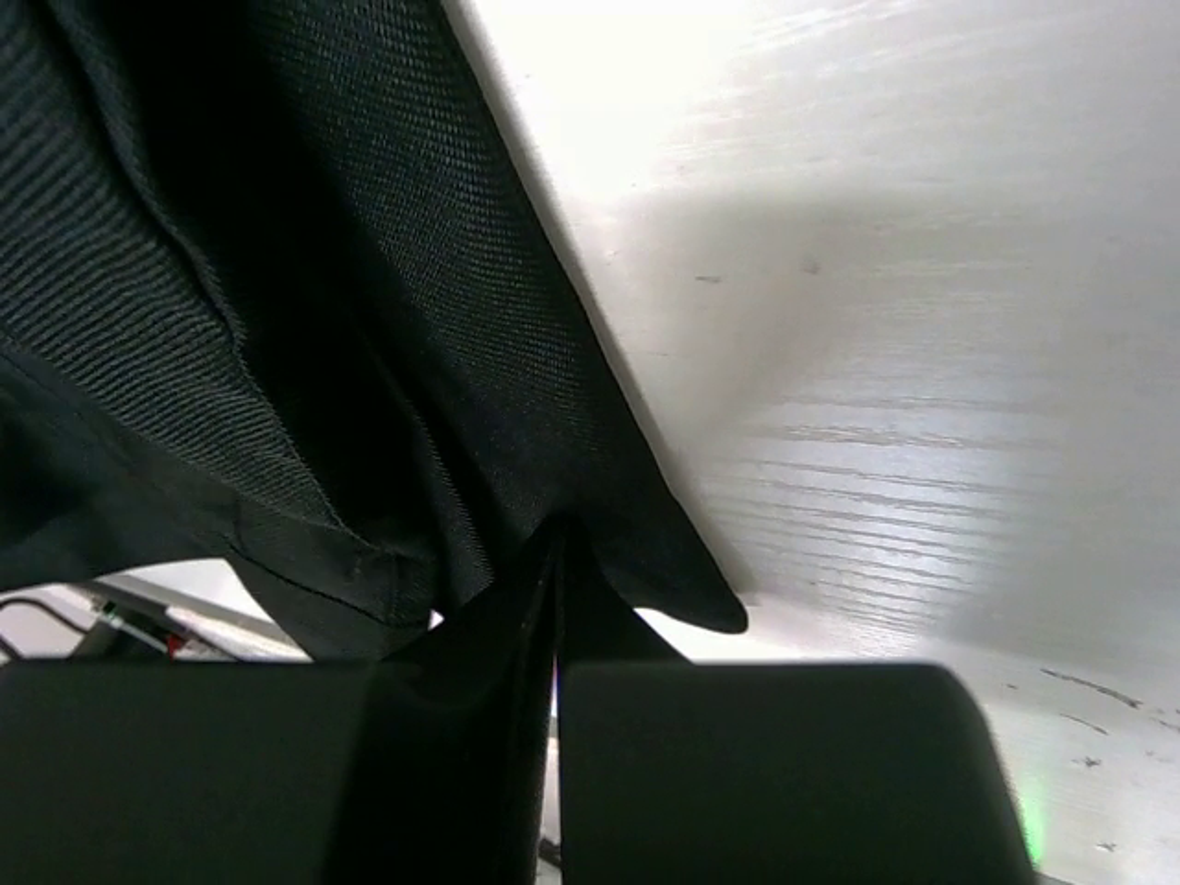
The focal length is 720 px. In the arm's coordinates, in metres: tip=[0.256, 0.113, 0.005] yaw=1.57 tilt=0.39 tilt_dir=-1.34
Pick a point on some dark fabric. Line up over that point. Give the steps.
Dark fabric: pixel (301, 354)
Where the gripper would land: (561, 531)
Error right in the image: about -0.031 m
Error up in the image: about 0.057 m
Image right, in the arm's axes = (cos(yaw), sin(yaw)) = (cos(1.57), sin(1.57)) = (0.001, 1.000)
Image up, in the arm's axes = (-sin(yaw), cos(yaw)) = (-1.000, 0.001)
Move = error right * image right + error up * image up = -0.031 * (0.001, 1.000) + 0.057 * (-1.000, 0.001) = (-0.057, -0.031) m
Target = tip + move = (0.256, 0.113) + (-0.057, -0.031) = (0.199, 0.082) m
Length of the move = sqrt((-0.057)^2 + (-0.031)^2) = 0.065 m
Already lined up (within 0.02 m)? 0.065 >= 0.02, so no
